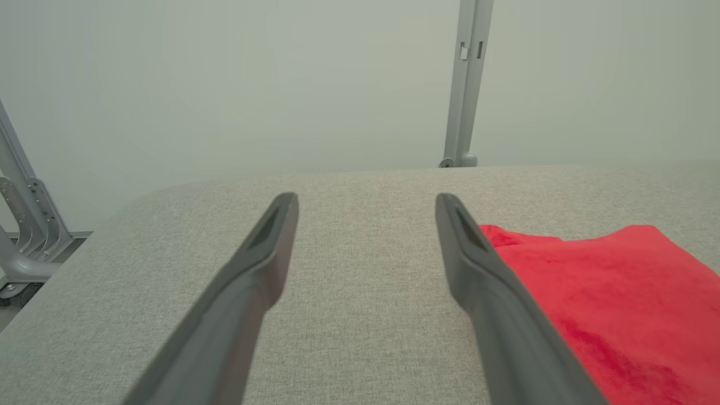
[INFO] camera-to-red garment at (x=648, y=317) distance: 24.5 centimetres.
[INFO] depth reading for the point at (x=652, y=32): 70.8 centimetres.
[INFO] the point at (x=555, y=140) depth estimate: 83.5 centimetres.
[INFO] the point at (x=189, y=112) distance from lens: 73.1 centimetres.
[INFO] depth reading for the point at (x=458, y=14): 66.8 centimetres.
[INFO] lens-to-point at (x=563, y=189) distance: 44.8 centimetres.
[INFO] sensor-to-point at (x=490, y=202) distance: 41.8 centimetres.
